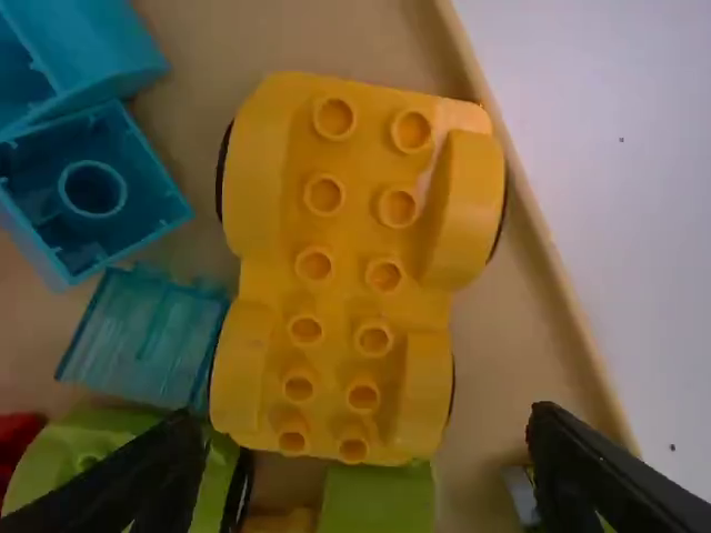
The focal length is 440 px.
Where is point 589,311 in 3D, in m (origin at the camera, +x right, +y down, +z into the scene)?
(0.068, 0.012, 0.131)

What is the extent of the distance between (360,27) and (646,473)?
0.348 ft

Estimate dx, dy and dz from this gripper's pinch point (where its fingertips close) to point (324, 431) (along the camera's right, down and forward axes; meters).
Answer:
(-0.011, 0.007, 0.016)

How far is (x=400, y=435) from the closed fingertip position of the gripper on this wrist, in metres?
0.012

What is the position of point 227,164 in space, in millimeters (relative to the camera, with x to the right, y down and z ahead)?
(-27, -21, 85)

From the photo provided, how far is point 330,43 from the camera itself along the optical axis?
0.344ft

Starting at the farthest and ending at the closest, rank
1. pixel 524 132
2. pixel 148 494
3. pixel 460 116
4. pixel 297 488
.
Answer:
pixel 297 488, pixel 524 132, pixel 460 116, pixel 148 494

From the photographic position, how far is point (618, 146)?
0.379 ft

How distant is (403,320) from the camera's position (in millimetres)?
104

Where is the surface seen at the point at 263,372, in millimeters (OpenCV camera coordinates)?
(-23, 23, 99)

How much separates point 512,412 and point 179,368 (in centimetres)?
10.2

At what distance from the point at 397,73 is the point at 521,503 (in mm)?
128

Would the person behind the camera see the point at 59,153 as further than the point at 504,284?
No

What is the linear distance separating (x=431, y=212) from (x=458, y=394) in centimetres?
6.9

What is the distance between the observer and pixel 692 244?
0.124 meters

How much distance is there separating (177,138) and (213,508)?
0.101 m

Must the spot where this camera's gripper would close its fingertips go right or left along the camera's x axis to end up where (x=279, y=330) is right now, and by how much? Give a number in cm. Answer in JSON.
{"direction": "left", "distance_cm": 2.1}

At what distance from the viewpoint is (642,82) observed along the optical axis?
0.363ft

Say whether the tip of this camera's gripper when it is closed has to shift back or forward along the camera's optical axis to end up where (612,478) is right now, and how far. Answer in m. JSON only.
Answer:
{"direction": "back", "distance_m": 0.031}

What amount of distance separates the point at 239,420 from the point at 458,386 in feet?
0.224

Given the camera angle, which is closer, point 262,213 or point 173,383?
point 262,213

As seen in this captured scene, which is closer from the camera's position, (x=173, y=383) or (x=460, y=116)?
(x=460, y=116)

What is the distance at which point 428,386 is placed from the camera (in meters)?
0.101

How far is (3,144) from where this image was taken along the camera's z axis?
0.087 meters

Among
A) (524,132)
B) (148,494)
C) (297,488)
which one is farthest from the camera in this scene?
(297,488)

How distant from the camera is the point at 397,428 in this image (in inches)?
4.02

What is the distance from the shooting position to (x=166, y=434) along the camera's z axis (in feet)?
0.255
